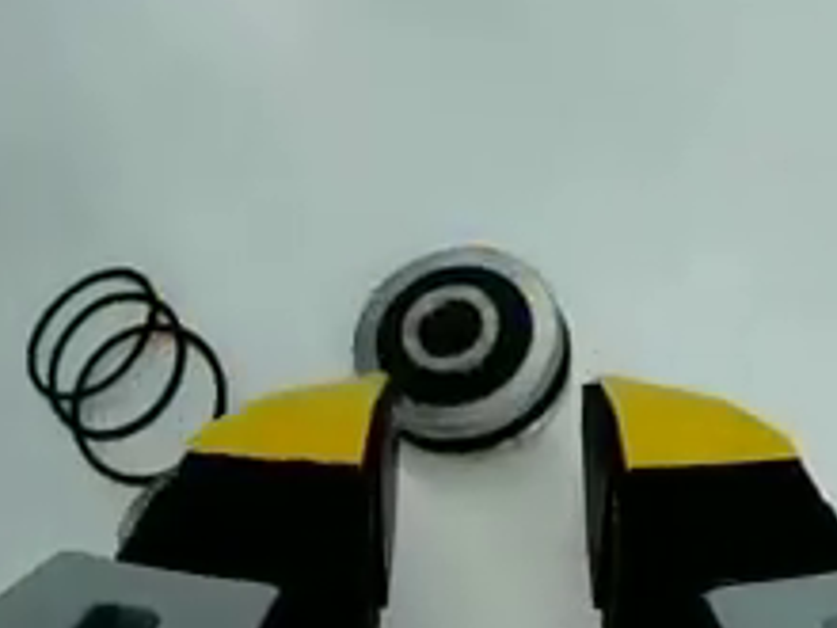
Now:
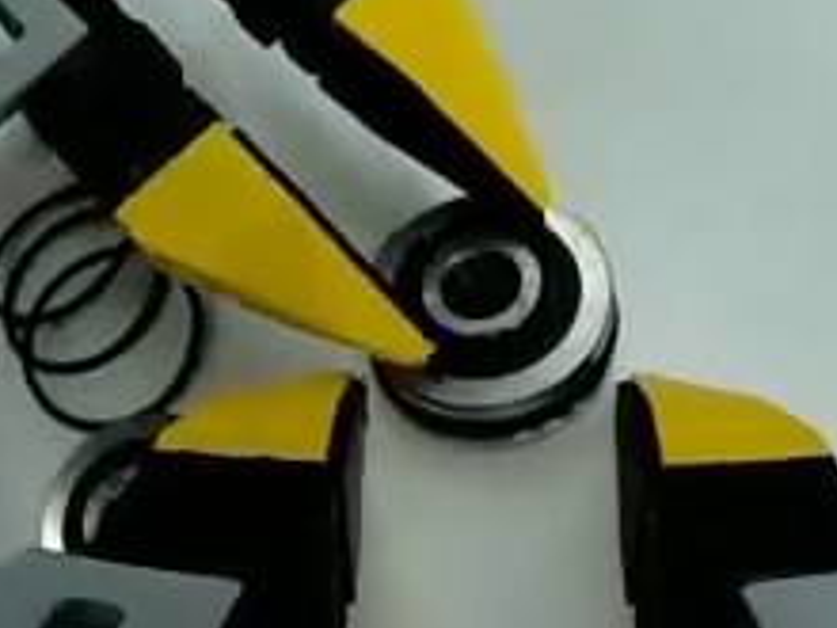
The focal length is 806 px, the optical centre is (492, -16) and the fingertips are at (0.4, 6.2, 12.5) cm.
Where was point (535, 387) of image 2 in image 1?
[502, 408]
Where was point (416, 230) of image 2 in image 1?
[394, 285]
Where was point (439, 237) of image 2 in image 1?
[414, 290]
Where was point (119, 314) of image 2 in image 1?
[152, 382]
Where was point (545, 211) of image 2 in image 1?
[501, 260]
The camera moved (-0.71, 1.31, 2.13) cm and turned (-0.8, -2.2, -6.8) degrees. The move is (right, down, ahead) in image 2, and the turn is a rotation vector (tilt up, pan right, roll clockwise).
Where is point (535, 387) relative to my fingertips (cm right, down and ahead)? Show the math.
In image 1: (502, 408)
Lens distortion: too large to triangulate
Estimated depth ≈ 11.0 cm
Right of the camera ≈ 0.6 cm
Down from the camera ≈ 6.0 cm
Offset = (right, down, depth) - fingertips = (0.6, 6.0, 11.0) - (0.4, 6.2, 12.5) = (0.2, -0.2, -1.5) cm
Between the fingers? yes
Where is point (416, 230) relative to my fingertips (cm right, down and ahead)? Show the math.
In image 1: (394, 285)
Lens distortion: too large to triangulate
Estimated depth ≈ 13.4 cm
Right of the camera = (x - centre x) × depth / focal length = (416 - 492) × 13.4 / 806 = -1.3 cm
Down from the camera = (y - centre y) × depth / focal length = (230 - (-16)) × 13.4 / 806 = 4.1 cm
Offset = (right, down, depth) - fingertips = (-1.3, 4.1, 13.4) - (0.4, 6.2, 12.5) = (-1.7, -2.1, 0.9) cm
Between the fingers? no
